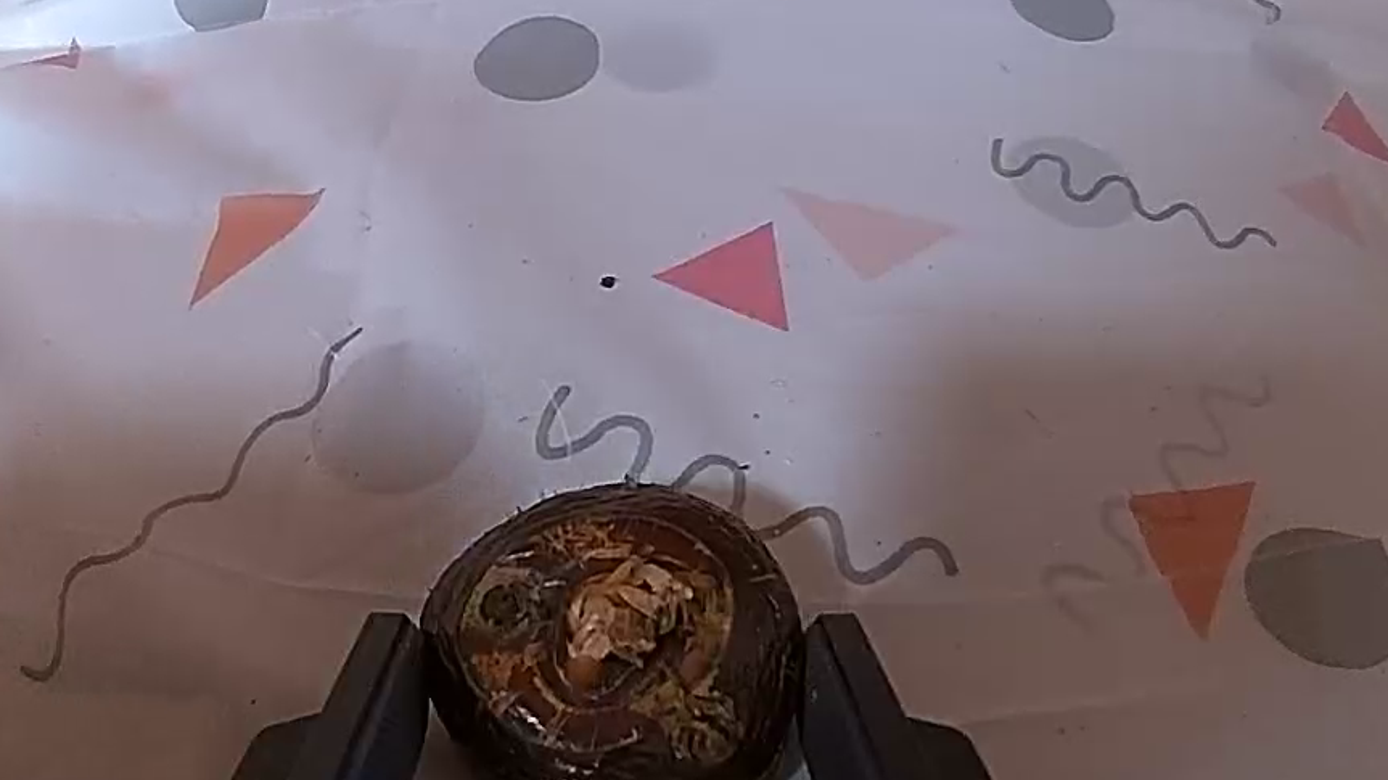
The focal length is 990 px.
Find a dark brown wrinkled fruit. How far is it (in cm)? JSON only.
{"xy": [608, 640], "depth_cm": 10.6}
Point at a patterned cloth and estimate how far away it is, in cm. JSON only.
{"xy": [1252, 291], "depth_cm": 16.9}
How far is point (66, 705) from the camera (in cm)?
12.7
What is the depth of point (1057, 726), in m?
0.12
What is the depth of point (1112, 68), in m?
0.22
